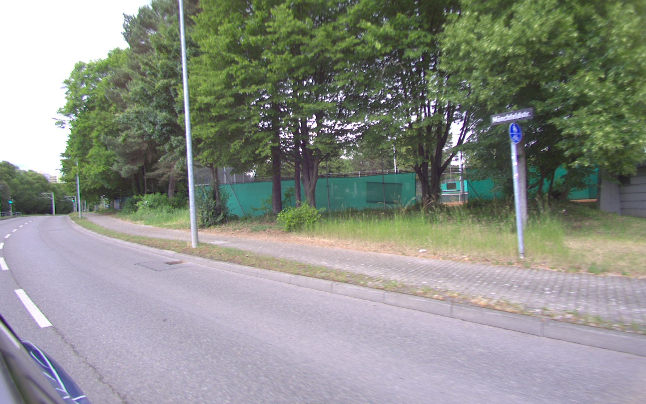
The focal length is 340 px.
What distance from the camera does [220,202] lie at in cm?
1587

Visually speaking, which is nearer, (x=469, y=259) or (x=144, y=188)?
(x=469, y=259)

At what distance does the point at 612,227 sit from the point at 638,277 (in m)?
5.09

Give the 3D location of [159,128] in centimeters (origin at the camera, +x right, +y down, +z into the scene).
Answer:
(-655, -290, 1387)

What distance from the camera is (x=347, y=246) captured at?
363 inches

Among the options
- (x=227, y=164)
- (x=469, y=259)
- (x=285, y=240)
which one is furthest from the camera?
(x=227, y=164)

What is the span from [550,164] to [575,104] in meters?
4.06

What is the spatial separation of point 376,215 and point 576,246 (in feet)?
27.6

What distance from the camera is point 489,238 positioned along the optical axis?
8338mm

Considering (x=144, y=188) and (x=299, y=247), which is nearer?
(x=299, y=247)

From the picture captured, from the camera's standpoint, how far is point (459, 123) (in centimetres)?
1420

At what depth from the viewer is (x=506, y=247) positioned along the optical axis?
23.1 feet

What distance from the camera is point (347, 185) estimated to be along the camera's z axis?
18.4 meters

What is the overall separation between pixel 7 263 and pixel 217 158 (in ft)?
26.0

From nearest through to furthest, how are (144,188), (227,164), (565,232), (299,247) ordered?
1. (565,232)
2. (299,247)
3. (227,164)
4. (144,188)

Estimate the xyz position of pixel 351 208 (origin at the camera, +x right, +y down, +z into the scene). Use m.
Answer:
(1.82, 0.42, 18.16)

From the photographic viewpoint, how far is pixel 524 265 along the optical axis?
245 inches

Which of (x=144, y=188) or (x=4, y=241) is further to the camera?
(x=144, y=188)

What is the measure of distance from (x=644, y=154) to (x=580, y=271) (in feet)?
14.9

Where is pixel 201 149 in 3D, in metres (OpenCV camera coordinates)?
(-4.95, -2.13, 14.30)

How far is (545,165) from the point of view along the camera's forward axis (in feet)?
40.1

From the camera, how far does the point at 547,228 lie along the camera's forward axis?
7.80 meters

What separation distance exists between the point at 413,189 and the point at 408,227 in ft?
30.3
